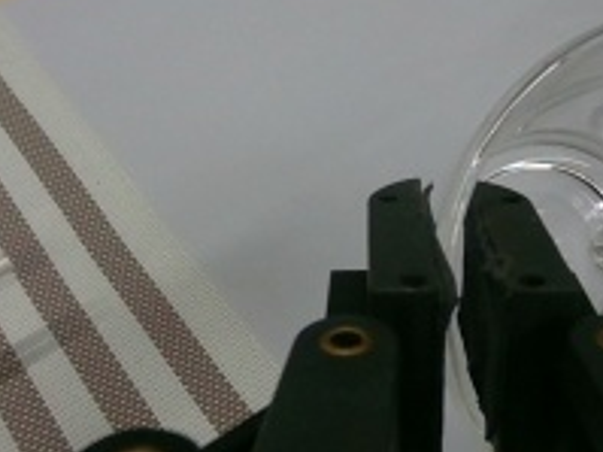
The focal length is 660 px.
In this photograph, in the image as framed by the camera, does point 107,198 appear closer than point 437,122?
Yes

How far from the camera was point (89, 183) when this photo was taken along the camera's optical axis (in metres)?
0.255

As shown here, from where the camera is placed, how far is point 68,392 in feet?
0.692

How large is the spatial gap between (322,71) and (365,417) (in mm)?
243

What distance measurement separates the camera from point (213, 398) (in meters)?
0.208

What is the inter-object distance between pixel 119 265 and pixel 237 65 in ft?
0.349

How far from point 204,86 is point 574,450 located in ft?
0.785

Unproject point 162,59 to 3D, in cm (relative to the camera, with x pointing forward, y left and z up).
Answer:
(29.3, 6.0, 7.3)

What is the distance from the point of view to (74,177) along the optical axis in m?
0.257

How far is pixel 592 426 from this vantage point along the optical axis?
0.207ft

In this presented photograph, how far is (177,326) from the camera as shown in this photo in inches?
8.74

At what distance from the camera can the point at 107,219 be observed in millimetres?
246

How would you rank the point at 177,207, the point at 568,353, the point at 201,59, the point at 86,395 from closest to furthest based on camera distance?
1. the point at 568,353
2. the point at 86,395
3. the point at 177,207
4. the point at 201,59

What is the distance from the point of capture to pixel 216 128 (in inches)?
10.65

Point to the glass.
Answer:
(595, 83)

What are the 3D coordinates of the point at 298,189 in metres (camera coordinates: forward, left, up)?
(0.252, 0.000, 0.014)

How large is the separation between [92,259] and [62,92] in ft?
0.278

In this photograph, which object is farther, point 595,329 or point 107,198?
point 107,198
